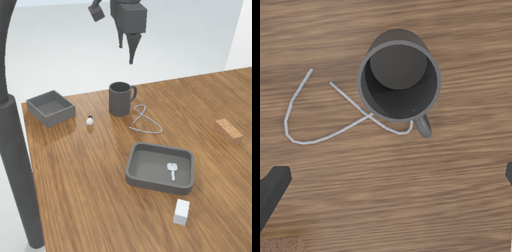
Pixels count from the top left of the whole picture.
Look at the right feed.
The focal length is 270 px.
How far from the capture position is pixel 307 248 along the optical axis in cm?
41.0

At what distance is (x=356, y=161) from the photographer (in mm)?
342

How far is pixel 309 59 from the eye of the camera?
0.950 feet

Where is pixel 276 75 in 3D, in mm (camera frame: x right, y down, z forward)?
(-117, -54, 298)

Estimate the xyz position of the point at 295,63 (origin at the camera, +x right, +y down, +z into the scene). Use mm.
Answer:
(-95, -66, 292)

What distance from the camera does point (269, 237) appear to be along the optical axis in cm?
40.2

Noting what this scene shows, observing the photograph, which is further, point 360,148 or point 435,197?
point 435,197

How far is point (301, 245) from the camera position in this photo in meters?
0.40

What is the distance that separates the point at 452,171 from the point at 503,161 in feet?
0.22

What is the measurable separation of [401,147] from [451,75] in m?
0.11

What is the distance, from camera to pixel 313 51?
286 mm

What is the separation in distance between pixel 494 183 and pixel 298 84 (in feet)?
0.90

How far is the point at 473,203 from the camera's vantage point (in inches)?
14.36

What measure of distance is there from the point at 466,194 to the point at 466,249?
0.348 ft

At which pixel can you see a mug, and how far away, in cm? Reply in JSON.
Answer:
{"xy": [400, 79], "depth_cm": 29.0}

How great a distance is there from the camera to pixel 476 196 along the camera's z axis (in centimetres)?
35.9

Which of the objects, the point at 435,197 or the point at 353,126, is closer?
the point at 353,126
